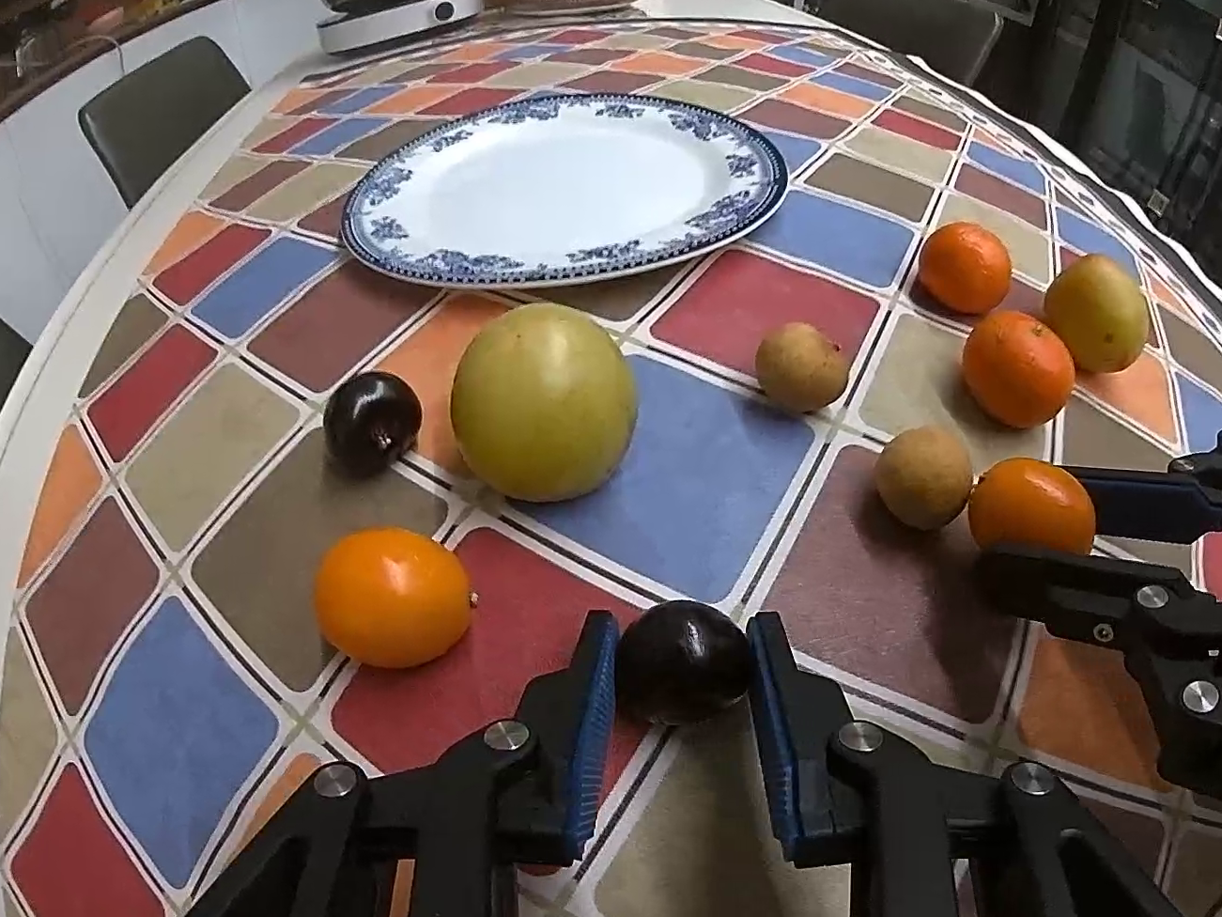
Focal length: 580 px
Reading this photo right to left, which comes first, the orange fruit at x=394, y=597 or the dark plum? the dark plum
Ranked by vertical place in the image, with rank 1 nearest the top edge, which of the orange fruit at x=394, y=597 or the big green-yellow fruit at x=544, y=401 has the higher-numbered rank? the orange fruit
To centre the orange fruit at x=394, y=597 in view, should the wrist camera pan left or right? left
